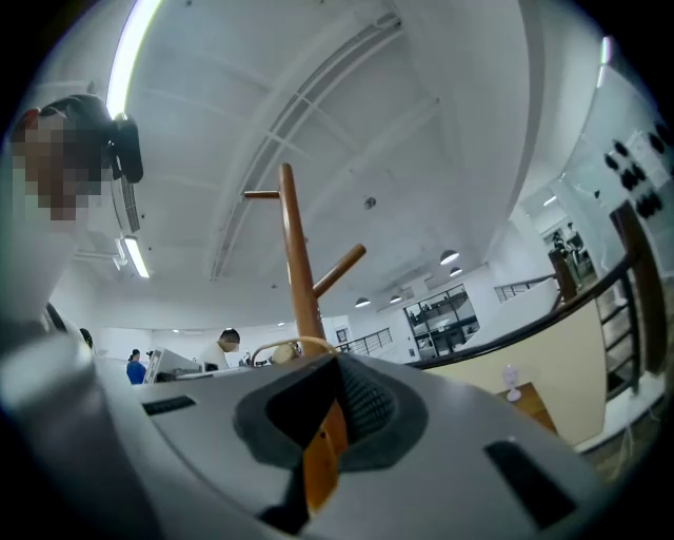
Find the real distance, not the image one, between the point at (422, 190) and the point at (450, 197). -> Roughly 0.98 m.
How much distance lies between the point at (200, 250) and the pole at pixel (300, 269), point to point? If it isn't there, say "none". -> Roughly 3.69 m.
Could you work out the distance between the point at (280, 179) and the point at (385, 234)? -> Roughly 4.14 m.
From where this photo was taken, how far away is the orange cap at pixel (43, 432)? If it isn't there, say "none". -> none
